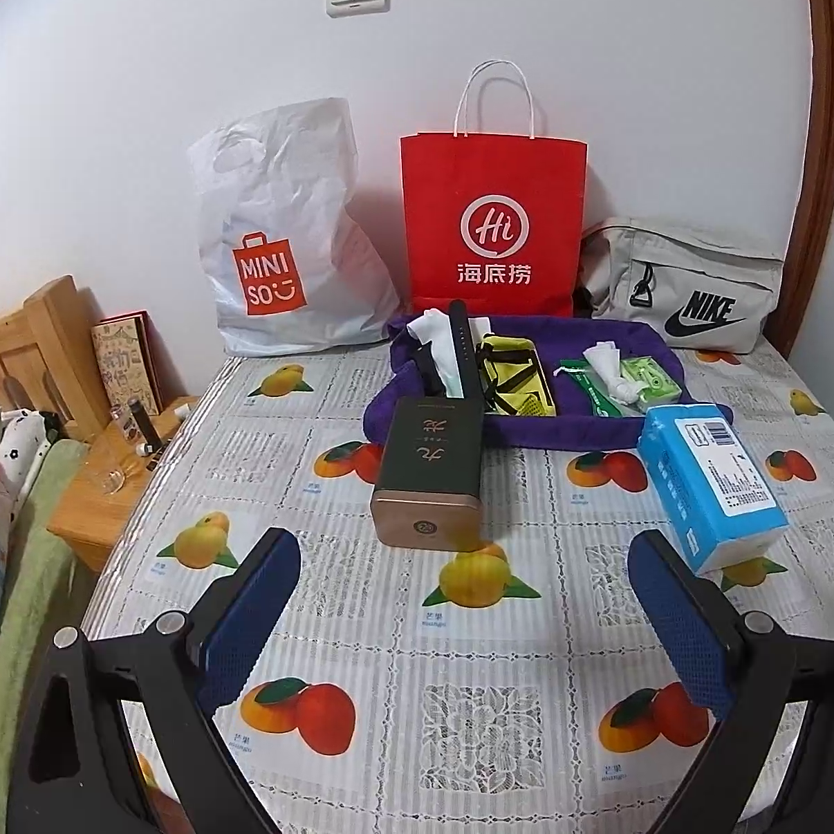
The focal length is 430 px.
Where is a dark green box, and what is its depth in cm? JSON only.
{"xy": [433, 467], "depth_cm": 31.5}
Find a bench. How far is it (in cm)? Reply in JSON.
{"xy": [471, 696], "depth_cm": 23.9}
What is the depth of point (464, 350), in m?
0.447
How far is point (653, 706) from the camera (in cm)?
22.3
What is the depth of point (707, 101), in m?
0.455
